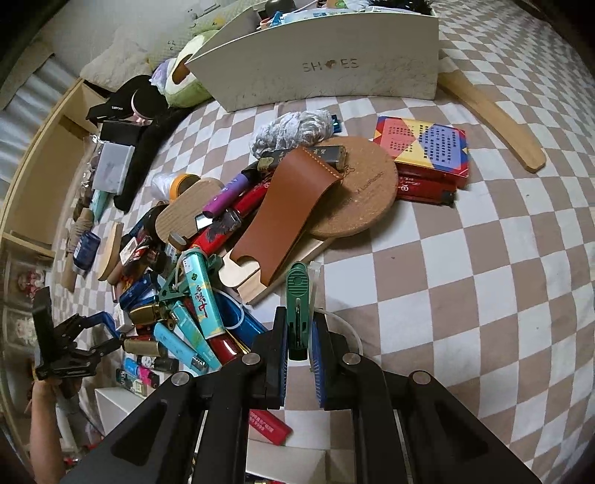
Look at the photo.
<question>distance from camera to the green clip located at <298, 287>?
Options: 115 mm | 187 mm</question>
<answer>115 mm</answer>
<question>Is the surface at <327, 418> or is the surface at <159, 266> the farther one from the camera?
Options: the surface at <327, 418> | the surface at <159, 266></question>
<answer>the surface at <159, 266></answer>
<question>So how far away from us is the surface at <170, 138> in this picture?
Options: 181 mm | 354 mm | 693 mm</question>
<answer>354 mm</answer>
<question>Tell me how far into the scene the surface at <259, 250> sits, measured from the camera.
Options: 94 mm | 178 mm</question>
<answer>178 mm</answer>
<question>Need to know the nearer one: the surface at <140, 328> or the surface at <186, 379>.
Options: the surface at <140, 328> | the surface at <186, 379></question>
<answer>the surface at <186, 379></answer>
